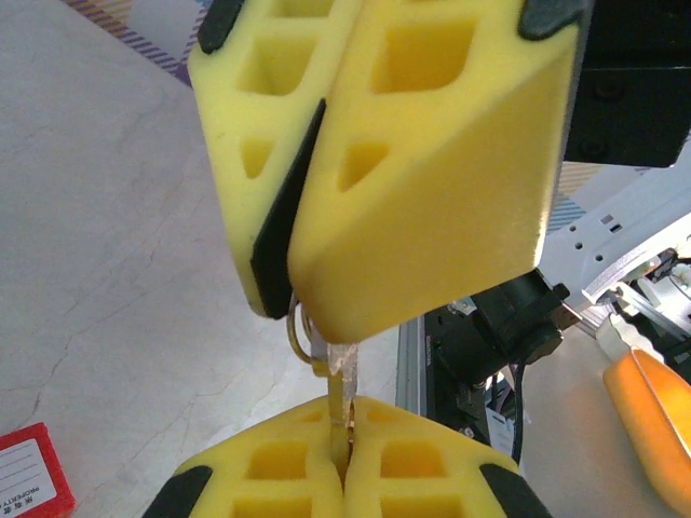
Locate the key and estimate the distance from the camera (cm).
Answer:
(337,378), 6.7 cm

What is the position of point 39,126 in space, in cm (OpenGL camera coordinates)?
(-26.2, 11.7, -36.6)

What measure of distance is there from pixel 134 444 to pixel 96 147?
0.916 ft

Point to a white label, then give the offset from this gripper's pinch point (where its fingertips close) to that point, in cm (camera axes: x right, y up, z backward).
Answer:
[22, 475], offset (-14.3, -6.1, -9.6)

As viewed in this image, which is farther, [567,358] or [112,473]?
[567,358]

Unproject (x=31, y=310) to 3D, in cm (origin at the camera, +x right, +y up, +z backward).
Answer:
(-19.0, -3.1, -25.9)

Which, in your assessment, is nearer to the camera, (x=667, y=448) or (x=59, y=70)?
(x=59, y=70)

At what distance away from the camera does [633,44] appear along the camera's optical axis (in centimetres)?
8.6

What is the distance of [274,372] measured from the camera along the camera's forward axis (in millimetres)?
331

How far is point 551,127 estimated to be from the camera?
43 mm

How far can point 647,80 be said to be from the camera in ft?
0.28

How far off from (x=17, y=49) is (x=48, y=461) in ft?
1.39

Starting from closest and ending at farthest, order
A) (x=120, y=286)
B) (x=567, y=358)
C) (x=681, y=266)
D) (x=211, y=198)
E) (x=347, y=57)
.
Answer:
1. (x=347, y=57)
2. (x=120, y=286)
3. (x=211, y=198)
4. (x=567, y=358)
5. (x=681, y=266)

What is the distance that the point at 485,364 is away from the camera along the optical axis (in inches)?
16.49

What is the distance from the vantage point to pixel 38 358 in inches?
9.58

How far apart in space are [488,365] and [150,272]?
32.2cm

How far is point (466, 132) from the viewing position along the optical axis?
4.2 centimetres

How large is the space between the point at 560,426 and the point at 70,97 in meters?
0.66

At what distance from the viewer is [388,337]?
1.450 feet
